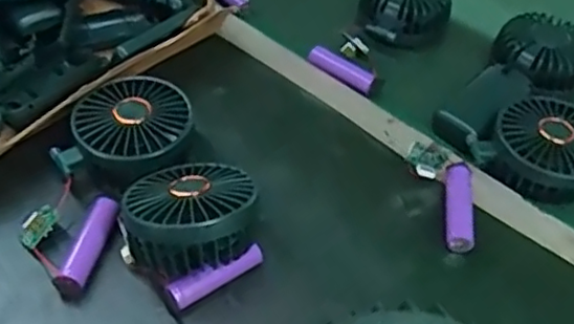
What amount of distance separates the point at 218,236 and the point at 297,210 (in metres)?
0.104

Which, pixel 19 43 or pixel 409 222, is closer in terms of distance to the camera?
pixel 409 222

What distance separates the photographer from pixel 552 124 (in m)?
0.524

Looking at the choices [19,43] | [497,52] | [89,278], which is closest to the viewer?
[89,278]

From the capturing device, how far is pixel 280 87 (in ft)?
1.857

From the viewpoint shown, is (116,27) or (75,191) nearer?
(75,191)

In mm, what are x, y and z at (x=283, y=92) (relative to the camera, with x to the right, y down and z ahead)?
(-3, -58, 561)

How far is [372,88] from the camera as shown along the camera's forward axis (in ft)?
1.940

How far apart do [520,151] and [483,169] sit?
31 millimetres

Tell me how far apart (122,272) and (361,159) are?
0.658 feet

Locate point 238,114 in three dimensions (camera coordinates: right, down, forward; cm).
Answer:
(-4.0, -3.9, 55.4)

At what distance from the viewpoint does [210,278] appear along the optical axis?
1.430ft

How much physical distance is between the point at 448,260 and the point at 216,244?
0.170 metres

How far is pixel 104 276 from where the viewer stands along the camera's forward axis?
1.495 feet

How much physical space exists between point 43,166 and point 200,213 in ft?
0.558

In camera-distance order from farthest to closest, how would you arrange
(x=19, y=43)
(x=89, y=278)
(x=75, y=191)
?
(x=19, y=43)
(x=75, y=191)
(x=89, y=278)

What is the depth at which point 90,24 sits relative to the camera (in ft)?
1.979

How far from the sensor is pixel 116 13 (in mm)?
612

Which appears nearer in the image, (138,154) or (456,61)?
(138,154)

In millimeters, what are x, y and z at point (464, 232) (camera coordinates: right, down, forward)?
(124, 49, 475)

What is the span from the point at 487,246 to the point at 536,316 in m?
0.061

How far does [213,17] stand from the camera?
581mm

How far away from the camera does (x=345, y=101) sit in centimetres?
59.0
